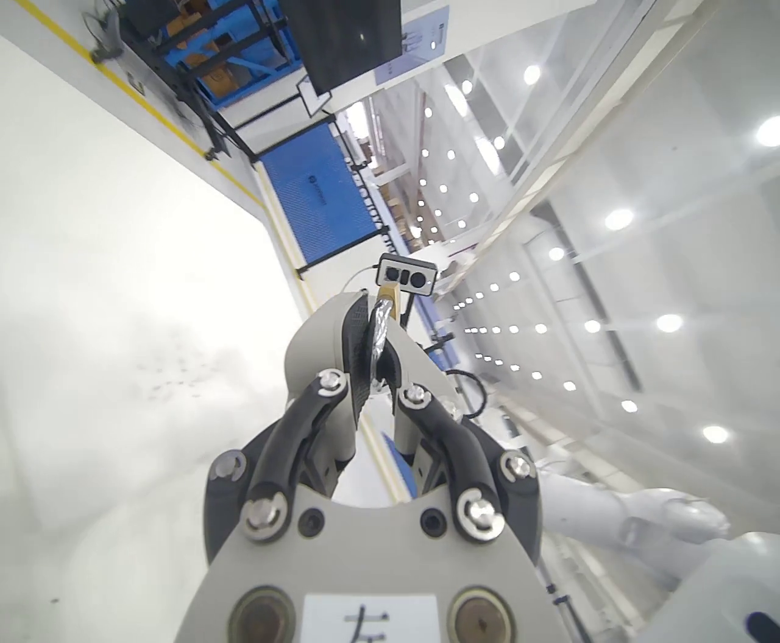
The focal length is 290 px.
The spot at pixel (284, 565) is 0.20 meters above the table.
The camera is 0.23 meters above the table.
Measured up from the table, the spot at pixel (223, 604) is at 0.19 meters.
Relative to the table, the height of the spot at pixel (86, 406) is 0.00 meters.
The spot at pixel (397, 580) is 0.22 meters above the table.
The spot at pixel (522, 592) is 0.24 meters above the table.
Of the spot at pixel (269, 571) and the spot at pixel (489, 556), the spot at pixel (269, 571) is lower.
